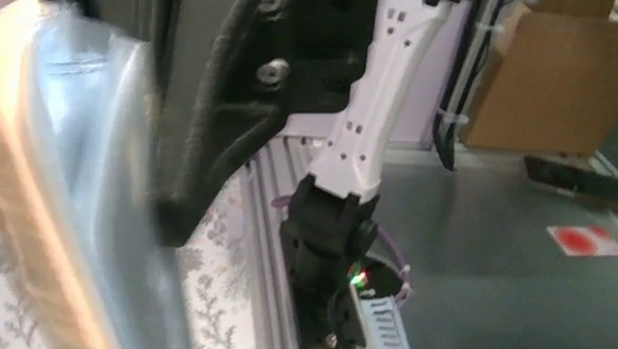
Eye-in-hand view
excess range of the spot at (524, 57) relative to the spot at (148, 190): 78.6 centimetres
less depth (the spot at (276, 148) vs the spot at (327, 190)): The spot at (327, 190)
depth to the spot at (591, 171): 97.3 centimetres
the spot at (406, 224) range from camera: 78.5 centimetres
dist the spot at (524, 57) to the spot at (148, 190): 87.2 centimetres
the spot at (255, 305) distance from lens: 62.0 centimetres
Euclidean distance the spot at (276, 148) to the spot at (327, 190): 33.6 centimetres
